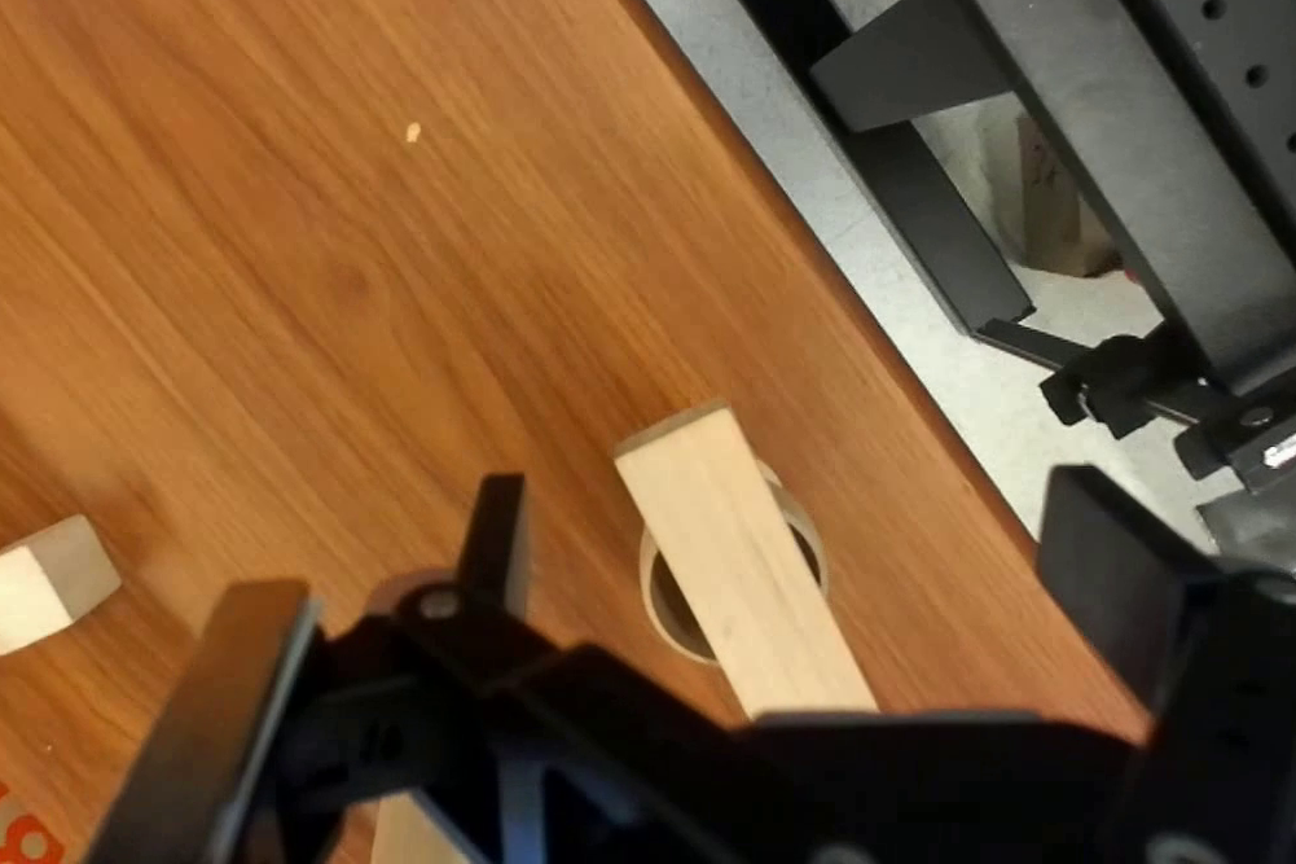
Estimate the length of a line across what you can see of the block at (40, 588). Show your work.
Actual size ≈ 2.9 cm
Edges: (15, 543), (63, 628)
Size in pixels = √((63 − 15)² + (628 − 543)²) = 98 px
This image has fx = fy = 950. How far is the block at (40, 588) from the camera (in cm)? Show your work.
Depth = focal length × actual size / size in pixels = 950 × 2.9 / 98 = 28.1 cm
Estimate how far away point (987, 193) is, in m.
1.074
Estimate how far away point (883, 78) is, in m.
0.754
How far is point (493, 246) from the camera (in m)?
0.294
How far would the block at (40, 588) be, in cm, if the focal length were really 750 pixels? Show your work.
Depth = focal length × actual size / size in pixels = 750 × 2.9 / 98 = 22.2 cm
